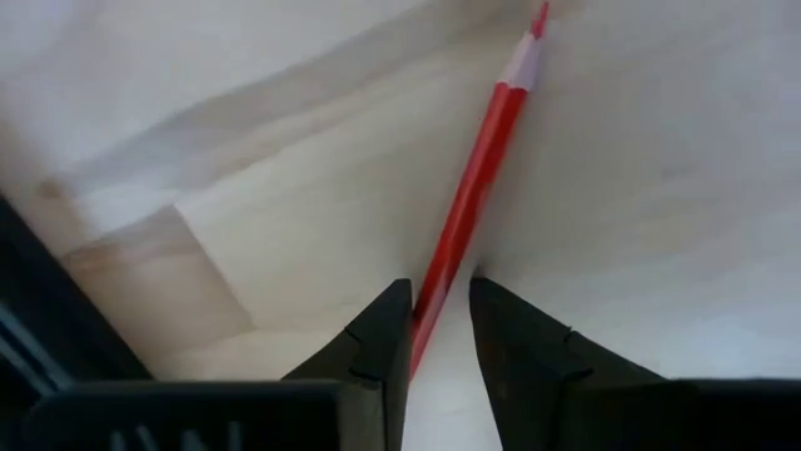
- Which way is the red pencil from the gripper, left or right? Use a full sentence.
- To center on the red pencil, the arm must translate right.
- In this wrist-cam shot, should you move up or down to point straight at the red pencil? Use a full sentence.
- Pointing the TCP at the red pencil means moving it in the image up.
